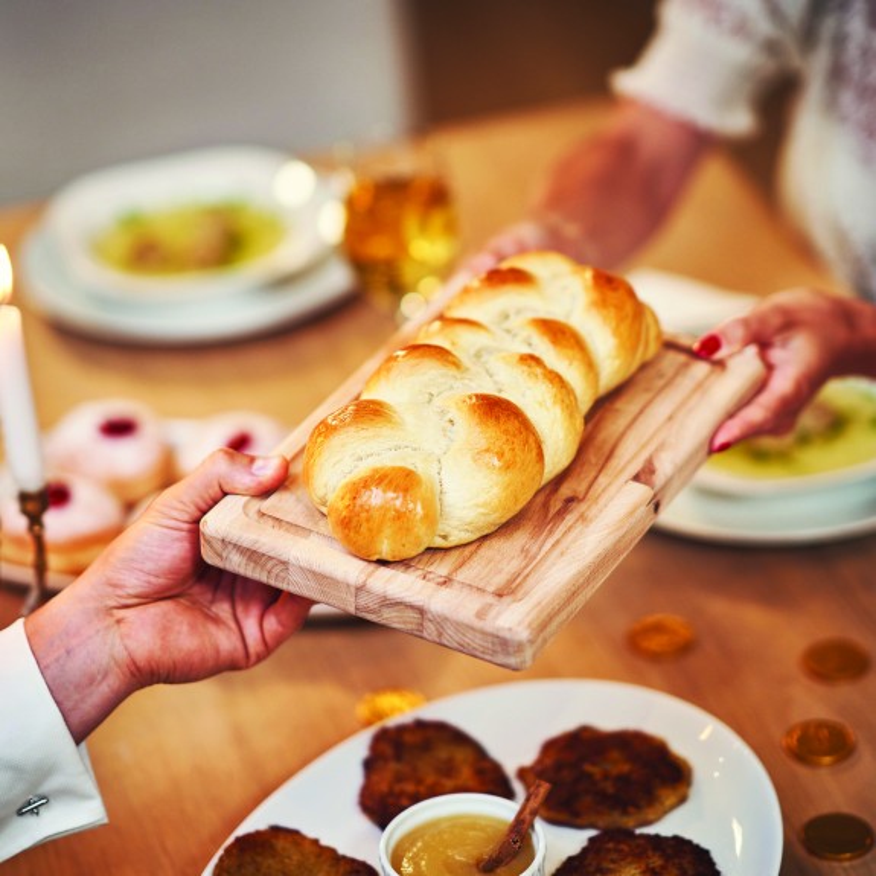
Which one's nearer, the white dinner plate seen at <177, 313> or the braided challah bread?
braided challah bread
How wide should I open the fingers to get around the braided challah bread, in feet? Just the number.
0.4
To pick up the glass of amber tea seen at <399, 224>, how wide is it across, in feet? Just the number.
0.3
How long is the white dinner plate seen at <177, 313>, in feet? Just the number.
0.8
Find the bigger object: the glass of amber tea seen at <399, 224> or the pink frosted doughnut seen at <113, 447>.
glass of amber tea
Quick one: depth of the cinnamon stick, in feet? Just the number.
3.1
